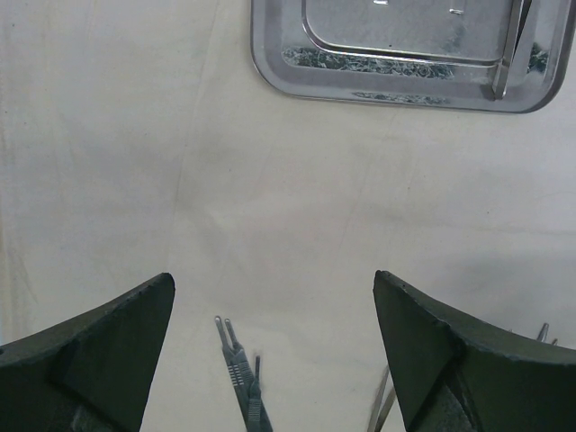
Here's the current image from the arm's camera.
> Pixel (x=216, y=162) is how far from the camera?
I'd say 25.8 centimetres.
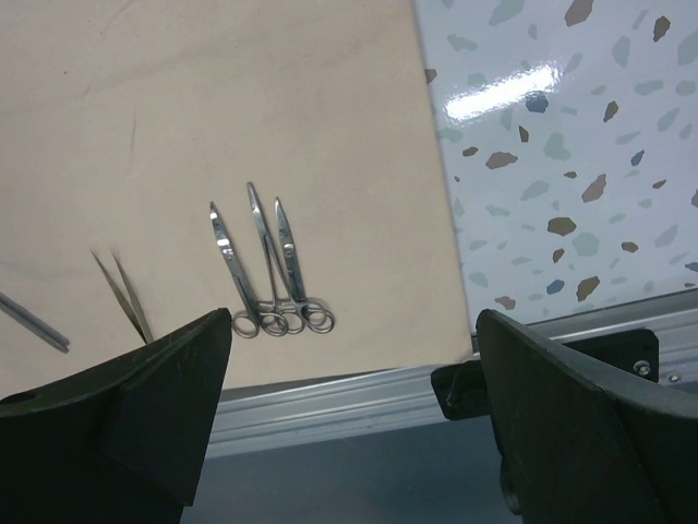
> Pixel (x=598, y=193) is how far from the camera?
I'd say 30.3 centimetres.
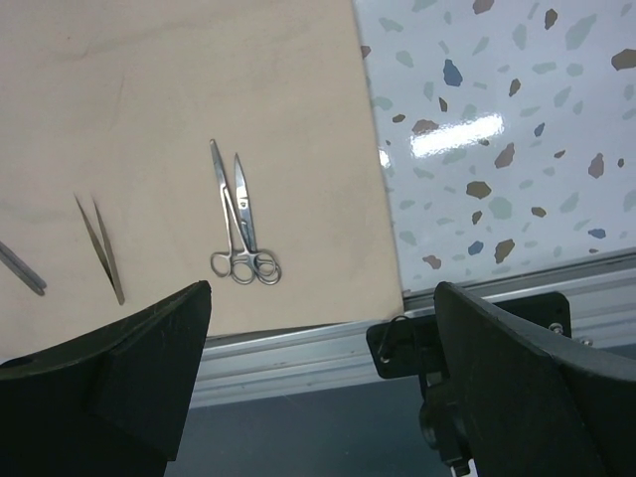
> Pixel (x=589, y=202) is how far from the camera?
I'd say 33.2 centimetres.
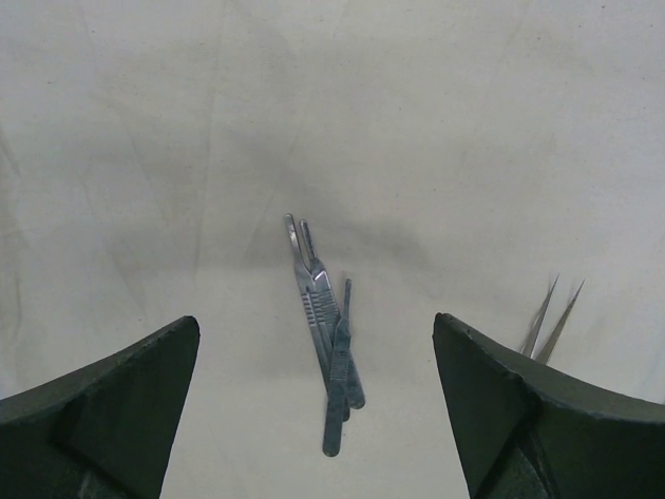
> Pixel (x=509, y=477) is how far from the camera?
I'd say 8.6 centimetres.
